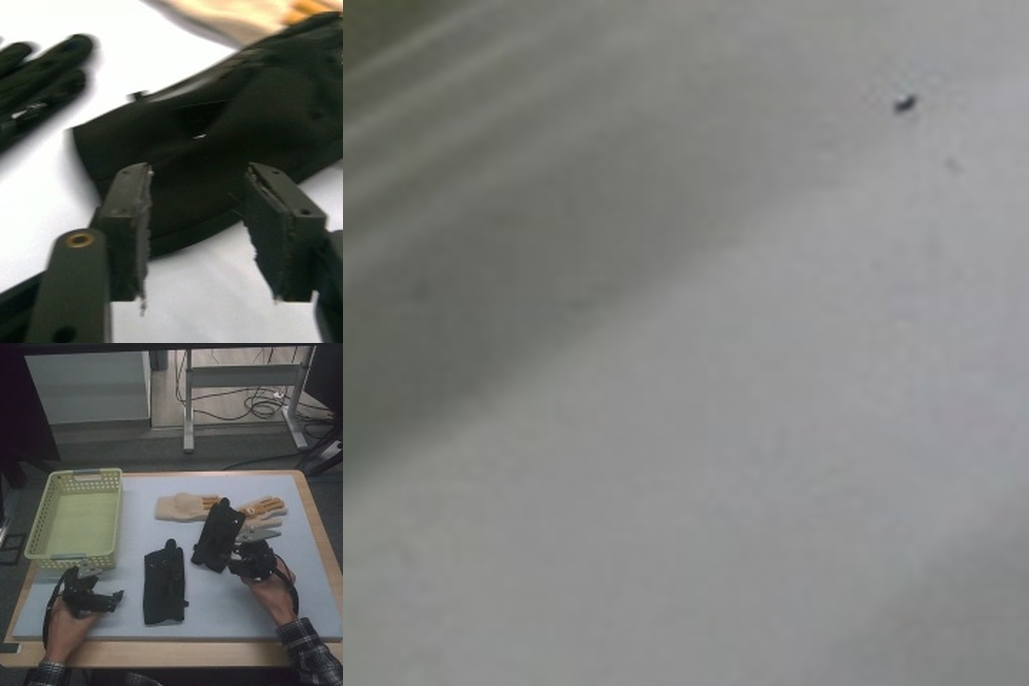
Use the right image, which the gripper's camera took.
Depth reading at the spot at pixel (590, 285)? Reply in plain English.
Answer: The camera sees the spot at pixel (590, 285) at a depth of 10.5 cm.
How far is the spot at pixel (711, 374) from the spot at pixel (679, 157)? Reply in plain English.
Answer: The distance separating the spot at pixel (711, 374) and the spot at pixel (679, 157) is roughly 1.9 cm.
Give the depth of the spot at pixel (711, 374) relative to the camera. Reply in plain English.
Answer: The spot at pixel (711, 374) has a depth from the camera of 10.2 cm.
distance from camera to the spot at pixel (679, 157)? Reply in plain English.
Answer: The depth of the spot at pixel (679, 157) is 11.0 cm.
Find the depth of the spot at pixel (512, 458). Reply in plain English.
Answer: The distance from the camera to the spot at pixel (512, 458) comes out to 9.8 cm.
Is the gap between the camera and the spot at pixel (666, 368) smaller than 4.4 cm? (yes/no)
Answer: No.
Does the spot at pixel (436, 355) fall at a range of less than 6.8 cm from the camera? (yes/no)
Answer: No.
